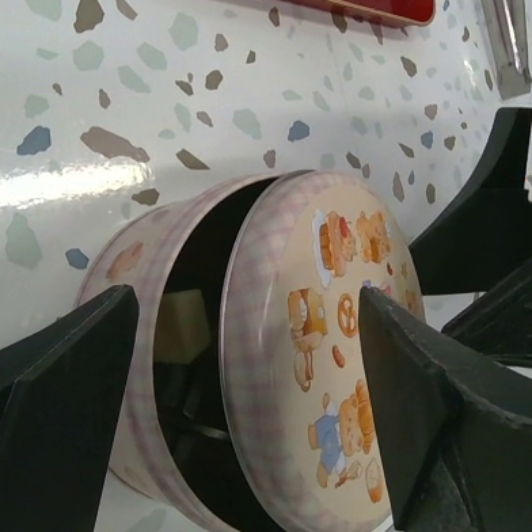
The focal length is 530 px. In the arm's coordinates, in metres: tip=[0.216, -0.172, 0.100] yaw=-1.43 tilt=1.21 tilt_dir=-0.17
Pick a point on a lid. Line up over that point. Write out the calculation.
Lid: pixel (318, 239)
Spot straight below the gripper: (225, 300)
Error right in the picture: about 0.035 m
Error up in the picture: about 0.022 m
Picture right, in the arm's axes = (cos(yaw), sin(yaw)) = (cos(-1.43), sin(-1.43)) = (0.140, -0.990)
Picture up, in the arm's axes = (-sin(yaw), cos(yaw)) = (0.990, 0.140)
Move = error right * picture right + error up * picture up = 0.035 * (0.140, -0.990) + 0.022 * (0.990, 0.140) = (0.027, -0.032) m
New position = tip + move = (0.216, -0.172) + (0.027, -0.032) = (0.243, -0.204) m
Length of the move = sqrt(0.027^2 + (-0.032)^2) = 0.042 m
Lined up before the move (within 0.02 m)? 0.042 >= 0.02, so no
